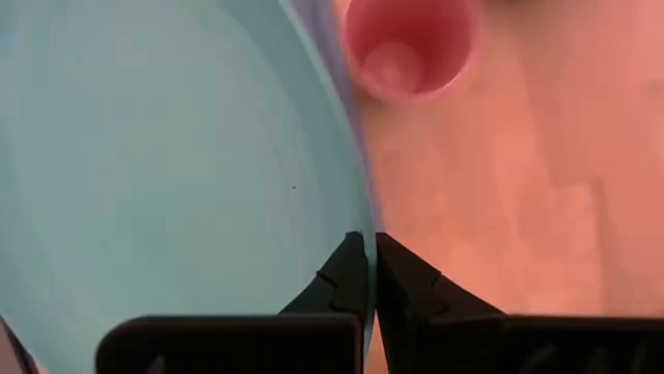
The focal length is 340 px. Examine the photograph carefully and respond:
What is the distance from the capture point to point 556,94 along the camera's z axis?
307 millimetres

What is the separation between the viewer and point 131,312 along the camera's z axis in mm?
167

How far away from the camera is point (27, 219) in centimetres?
17.0

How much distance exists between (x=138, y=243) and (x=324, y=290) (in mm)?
131

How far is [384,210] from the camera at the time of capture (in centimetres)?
32.5

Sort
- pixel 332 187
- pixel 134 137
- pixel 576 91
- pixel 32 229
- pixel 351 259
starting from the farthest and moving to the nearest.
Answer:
pixel 576 91 > pixel 32 229 > pixel 134 137 > pixel 332 187 > pixel 351 259

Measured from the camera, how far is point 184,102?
5.33 inches

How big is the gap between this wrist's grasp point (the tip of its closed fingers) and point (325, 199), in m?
0.026

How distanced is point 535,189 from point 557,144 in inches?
1.80

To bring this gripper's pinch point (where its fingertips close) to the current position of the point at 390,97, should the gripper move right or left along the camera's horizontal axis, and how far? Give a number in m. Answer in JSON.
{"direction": "right", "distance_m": 0.026}

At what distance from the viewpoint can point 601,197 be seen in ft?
1.036

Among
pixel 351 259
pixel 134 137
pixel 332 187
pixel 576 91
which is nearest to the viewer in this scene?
pixel 351 259

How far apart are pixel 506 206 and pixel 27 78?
0.356 m

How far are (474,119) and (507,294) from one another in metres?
0.175

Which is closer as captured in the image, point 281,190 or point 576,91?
point 281,190

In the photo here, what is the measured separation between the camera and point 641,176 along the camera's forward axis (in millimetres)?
312

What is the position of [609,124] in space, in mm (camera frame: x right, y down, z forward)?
(256, -59, 308)

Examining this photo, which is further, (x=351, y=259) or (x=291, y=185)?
(x=291, y=185)

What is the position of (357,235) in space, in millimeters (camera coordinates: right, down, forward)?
(7, 14, 99)

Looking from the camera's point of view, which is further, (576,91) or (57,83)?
(576,91)

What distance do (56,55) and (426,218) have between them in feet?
0.954

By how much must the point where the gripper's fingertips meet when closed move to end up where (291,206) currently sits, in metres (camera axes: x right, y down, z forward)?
(-0.028, -0.011, 0.023)

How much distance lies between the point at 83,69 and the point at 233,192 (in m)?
0.086

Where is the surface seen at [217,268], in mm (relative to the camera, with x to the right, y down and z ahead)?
(-52, 35, 147)

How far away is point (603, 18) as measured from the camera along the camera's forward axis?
298 mm

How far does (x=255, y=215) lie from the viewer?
0.450 ft

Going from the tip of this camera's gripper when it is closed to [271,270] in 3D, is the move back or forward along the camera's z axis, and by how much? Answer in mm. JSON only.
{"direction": "forward", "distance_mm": 29}
